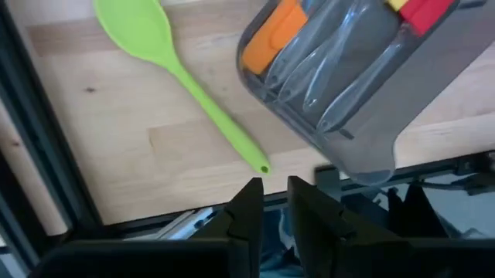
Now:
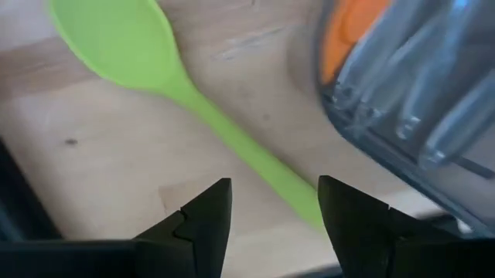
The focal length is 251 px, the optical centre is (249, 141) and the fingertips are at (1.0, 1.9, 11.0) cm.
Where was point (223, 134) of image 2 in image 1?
[195, 96]
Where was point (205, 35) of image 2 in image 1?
[191, 31]
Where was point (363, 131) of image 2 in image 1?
[283, 105]
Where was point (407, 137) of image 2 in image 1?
[307, 111]
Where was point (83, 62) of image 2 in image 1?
[109, 36]
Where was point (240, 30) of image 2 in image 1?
[213, 31]
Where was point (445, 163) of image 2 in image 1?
[332, 130]
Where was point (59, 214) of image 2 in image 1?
[73, 141]
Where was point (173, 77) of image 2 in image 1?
[167, 55]
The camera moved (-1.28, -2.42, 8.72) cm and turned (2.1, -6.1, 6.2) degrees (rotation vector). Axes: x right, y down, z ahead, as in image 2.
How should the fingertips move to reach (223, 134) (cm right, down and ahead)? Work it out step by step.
Match in image 1: (195, 96)
Lens distortion: small
Corrected for the turn = (195, 96) rotated by (-2.1, 6.1, -6.2) degrees = (219, 111)
Disparity in y = 111 − 134 = -23 px
Pixels from centre = 111 − 141 = -30 px
Depth = (focal length × move down − pixels from centre × move ahead) ÷ disparity = (251 × (-2.42) − (-30) × 8.72) ÷ (-23) = (-607.42 − (-261.6)) ÷ (-23) = -345.82 ÷ (-23) = 15.0 cm
Right of the camera = (x − centre x) × depth ÷ focal length = (223 − 249) × 15.0 ÷ 251 = -1.6 cm
Down from the camera = (y − centre y) × depth ÷ focal length = (134 − 141) × 15.0 ÷ 251 = -0.4 cm
Offset = (right, down, depth) − fingertips = (-1.6, -0.4, 15.0) − (1.0, 1.9, 11.0) = (-2.6, -2.3, 4.0) cm
Between the fingers? no
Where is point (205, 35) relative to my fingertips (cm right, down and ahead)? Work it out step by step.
Match in image 1: (191, 31)
Lens distortion: small
Corrected for the turn = (191, 31) rotated by (-2.1, 6.1, -6.2) degrees = (209, 49)
Disparity in y = 49 − 35 = 14 px
Pixels from centre = 49 − 141 = -92 px
Depth = (focal length × move down − pixels from centre × move ahead) ÷ disparity = (251 × (-2.42) − (-92) × 8.72) ÷ 14 = (-607.42 − (-802.24)) ÷ 14 = 194.82 ÷ 14 = 13.9 cm
Right of the camera = (x − centre x) × depth ÷ focal length = (205 − 249) × 13.9 ÷ 251 = -2.4 cm
Down from the camera = (y − centre y) × depth ÷ focal length = (35 − 141) × 13.9 ÷ 251 = -5.9 cm
Offset = (right, down, depth) − fingertips = (-2.4, -5.9, 13.9) − (1.0, 1.9, 11.0) = (-3.4, -7.8, 2.9) cm
Between the fingers? no
